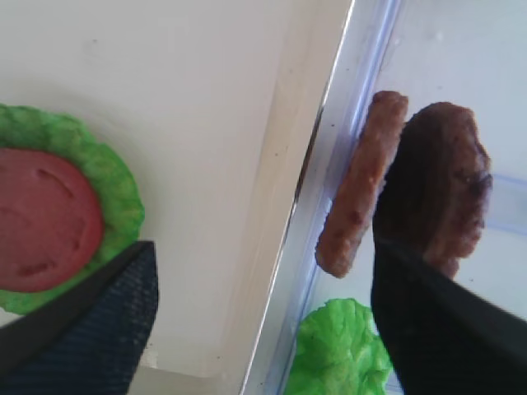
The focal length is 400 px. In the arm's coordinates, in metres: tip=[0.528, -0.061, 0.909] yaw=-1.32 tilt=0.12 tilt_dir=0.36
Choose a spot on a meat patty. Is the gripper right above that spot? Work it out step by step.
Meat patty: at (348, 218)
Going straight down, the gripper lands at: (266, 172)
Error right in the image ≈ 0.032 m
Error up in the image ≈ 0.003 m
Image right, in the arm's axes = (cos(yaw), sin(yaw)) = (cos(-1.32), sin(-1.32)) = (0.248, -0.969)
Image up, in the arm's axes = (-sin(yaw), cos(yaw)) = (0.969, 0.248)
Move = error right * image right + error up * image up = 0.032 * (0.248, -0.969) + 0.003 * (0.969, 0.248) = (0.011, -0.030) m
New position = tip + move = (0.528, -0.061) + (0.011, -0.030) = (0.539, -0.091) m
Distance to move = sqrt(0.011^2 + (-0.030)^2) = 0.032 m
Lined up (within 0.02 m)? 0.032 >= 0.02, so no
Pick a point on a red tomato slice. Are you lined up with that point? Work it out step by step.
Red tomato slice: at (52, 222)
Going straight down, the gripper lands at: (266, 172)
Error right in the image ≈ -0.115 m
Error up in the image ≈ -0.021 m
Image right, in the arm's axes = (cos(yaw), sin(yaw)) = (cos(-1.32), sin(-1.32)) = (0.248, -0.969)
Image up, in the arm's axes = (-sin(yaw), cos(yaw)) = (0.969, 0.248)
Move = error right * image right + error up * image up = -0.115 * (0.248, -0.969) + (-0.021) * (0.969, 0.248) = (-0.049, 0.106) m
New position = tip + move = (0.528, -0.061) + (-0.049, 0.106) = (0.479, 0.045) m
Distance to move = sqrt((-0.049)^2 + 0.106^2) = 0.117 m
Lined up (within 0.02 m)? 0.117 >= 0.02, so no
